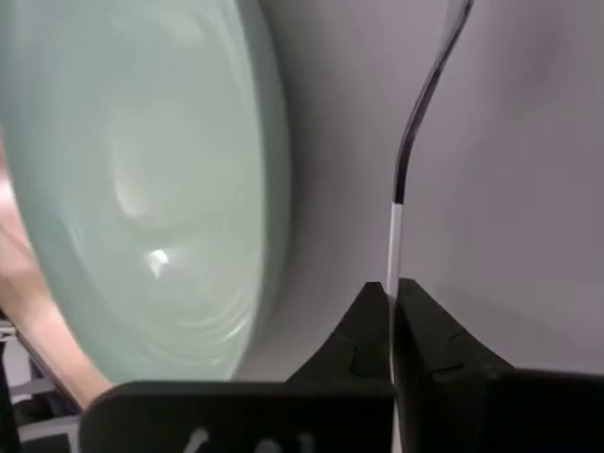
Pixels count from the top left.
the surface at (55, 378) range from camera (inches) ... 18.7
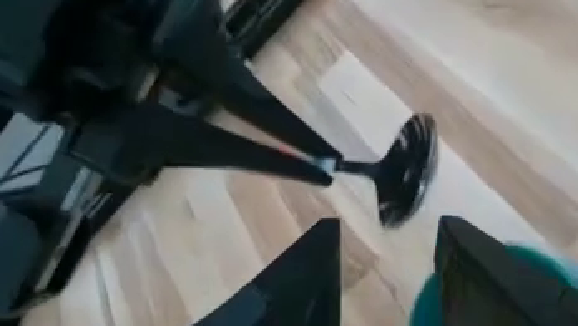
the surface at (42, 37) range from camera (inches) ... 6.0
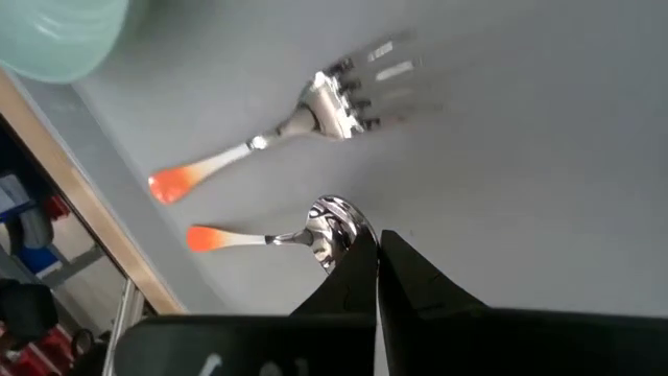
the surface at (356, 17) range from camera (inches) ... 4.4
